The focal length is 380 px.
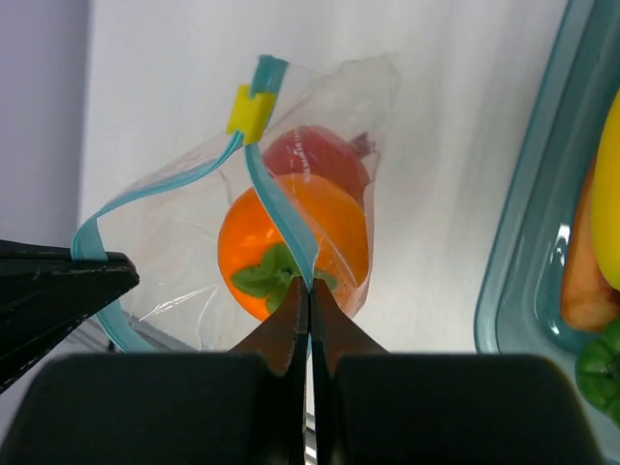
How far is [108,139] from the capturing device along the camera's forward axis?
60.5cm

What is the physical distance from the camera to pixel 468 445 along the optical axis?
0.095ft

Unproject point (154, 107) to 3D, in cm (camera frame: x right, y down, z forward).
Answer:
(-22.9, -18.6, 54.1)

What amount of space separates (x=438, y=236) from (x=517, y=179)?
0.117m

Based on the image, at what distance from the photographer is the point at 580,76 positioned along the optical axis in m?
0.285

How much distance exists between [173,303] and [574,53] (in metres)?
0.528

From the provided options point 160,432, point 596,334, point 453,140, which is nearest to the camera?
point 160,432

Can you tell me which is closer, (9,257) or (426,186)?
(9,257)

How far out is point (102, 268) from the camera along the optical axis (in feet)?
0.543

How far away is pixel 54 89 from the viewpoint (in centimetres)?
61.6

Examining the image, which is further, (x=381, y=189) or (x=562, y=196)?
(x=381, y=189)

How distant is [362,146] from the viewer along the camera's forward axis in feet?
1.236

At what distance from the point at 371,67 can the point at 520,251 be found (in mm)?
222

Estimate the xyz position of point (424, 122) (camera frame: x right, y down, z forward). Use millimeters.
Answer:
(103, -106, 351)

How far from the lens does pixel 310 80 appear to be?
0.407 metres

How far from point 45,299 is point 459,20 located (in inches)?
14.42

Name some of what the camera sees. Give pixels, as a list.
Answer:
- zipper (276,203)

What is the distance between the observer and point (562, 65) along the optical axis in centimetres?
23.8
